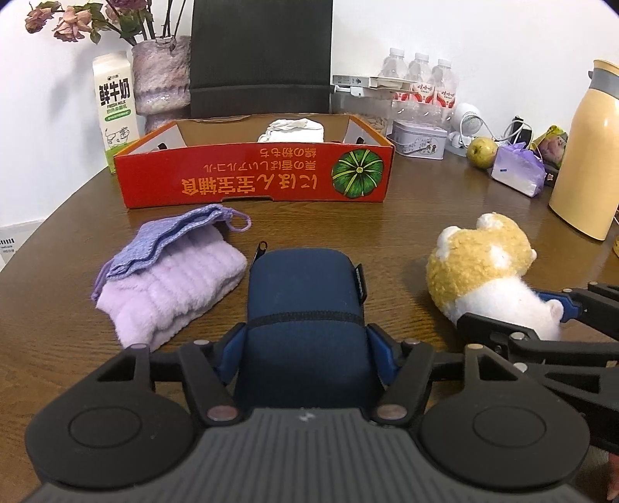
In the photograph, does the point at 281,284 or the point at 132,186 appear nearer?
the point at 281,284

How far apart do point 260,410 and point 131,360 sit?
5.3 centimetres

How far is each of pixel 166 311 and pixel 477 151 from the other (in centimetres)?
60.5

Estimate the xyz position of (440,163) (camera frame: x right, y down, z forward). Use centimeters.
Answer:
(26.4, -19.0, 51.2)

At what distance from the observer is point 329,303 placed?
0.14 m

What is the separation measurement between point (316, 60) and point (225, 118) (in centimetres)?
19.3

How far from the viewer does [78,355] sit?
0.14 metres

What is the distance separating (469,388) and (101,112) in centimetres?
58.2

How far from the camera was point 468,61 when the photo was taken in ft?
1.66

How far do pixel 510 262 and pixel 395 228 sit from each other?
0.14 m

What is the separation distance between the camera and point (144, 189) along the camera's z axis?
0.970 feet

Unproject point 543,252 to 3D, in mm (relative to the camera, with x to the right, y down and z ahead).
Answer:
(289, -7, 269)

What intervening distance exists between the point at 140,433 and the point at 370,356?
105 millimetres

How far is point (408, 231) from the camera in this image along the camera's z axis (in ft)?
0.94

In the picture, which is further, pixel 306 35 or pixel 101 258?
pixel 306 35

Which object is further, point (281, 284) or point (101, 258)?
point (101, 258)

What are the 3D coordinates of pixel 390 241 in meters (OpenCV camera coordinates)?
(0.078, -0.016, 0.268)

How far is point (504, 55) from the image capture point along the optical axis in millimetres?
483

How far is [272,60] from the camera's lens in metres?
0.42

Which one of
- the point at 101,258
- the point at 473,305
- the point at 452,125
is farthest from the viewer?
the point at 452,125

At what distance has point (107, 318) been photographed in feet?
0.57

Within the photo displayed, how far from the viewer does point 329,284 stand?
15.7cm

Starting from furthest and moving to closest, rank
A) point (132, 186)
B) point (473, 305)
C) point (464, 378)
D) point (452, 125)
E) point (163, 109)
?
1. point (452, 125)
2. point (163, 109)
3. point (132, 186)
4. point (473, 305)
5. point (464, 378)
